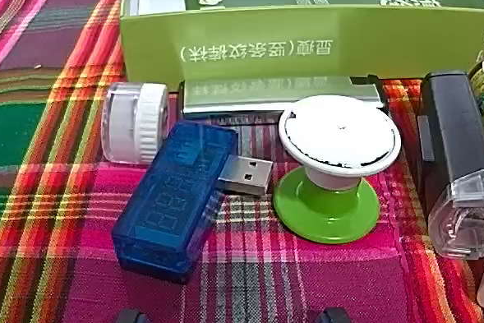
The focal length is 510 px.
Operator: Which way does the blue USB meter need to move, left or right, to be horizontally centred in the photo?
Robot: Right.
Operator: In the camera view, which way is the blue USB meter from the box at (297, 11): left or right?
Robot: Left.
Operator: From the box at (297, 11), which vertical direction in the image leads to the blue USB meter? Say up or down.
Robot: Down.
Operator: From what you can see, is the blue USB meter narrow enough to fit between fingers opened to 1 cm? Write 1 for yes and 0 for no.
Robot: 0
